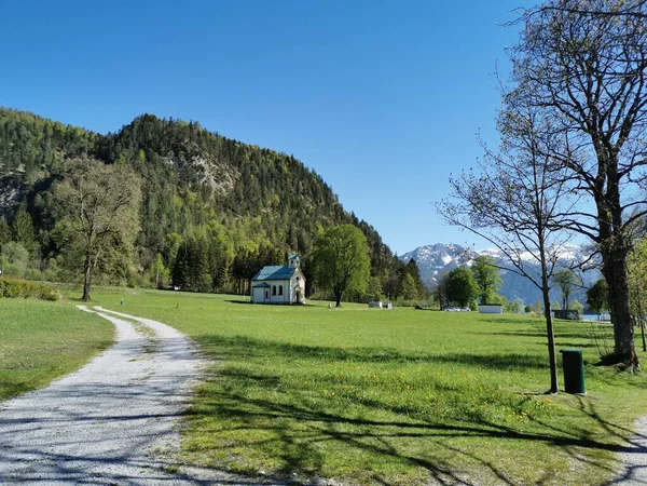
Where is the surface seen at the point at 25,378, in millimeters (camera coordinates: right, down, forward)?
(-6974, 3165, 10461)

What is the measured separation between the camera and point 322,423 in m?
7.19

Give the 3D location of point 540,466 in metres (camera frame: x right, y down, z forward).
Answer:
(2.85, 2.92, 5.86)

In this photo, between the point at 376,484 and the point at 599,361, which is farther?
the point at 599,361

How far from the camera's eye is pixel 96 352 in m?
15.1

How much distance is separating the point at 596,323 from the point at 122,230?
5947 cm

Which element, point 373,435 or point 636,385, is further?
point 636,385

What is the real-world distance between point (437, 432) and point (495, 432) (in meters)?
1.06

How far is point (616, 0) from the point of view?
912 centimetres

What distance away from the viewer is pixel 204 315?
37.1 metres

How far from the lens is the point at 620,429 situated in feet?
26.7

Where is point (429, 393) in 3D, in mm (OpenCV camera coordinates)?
(2369, 3356, 9977)

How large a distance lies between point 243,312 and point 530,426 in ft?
138

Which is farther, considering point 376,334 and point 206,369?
point 376,334

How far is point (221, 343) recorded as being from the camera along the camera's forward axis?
17.9m

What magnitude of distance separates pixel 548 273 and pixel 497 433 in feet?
16.9

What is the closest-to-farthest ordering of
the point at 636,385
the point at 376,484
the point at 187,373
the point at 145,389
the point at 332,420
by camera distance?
the point at 376,484, the point at 332,420, the point at 145,389, the point at 187,373, the point at 636,385

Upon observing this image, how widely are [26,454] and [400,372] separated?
368 inches

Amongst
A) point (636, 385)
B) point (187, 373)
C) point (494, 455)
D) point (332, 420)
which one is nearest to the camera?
point (494, 455)

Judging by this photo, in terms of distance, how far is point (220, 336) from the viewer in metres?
20.7

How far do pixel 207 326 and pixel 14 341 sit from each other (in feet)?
35.9

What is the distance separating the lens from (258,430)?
21.9 ft

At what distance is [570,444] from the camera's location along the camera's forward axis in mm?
6980
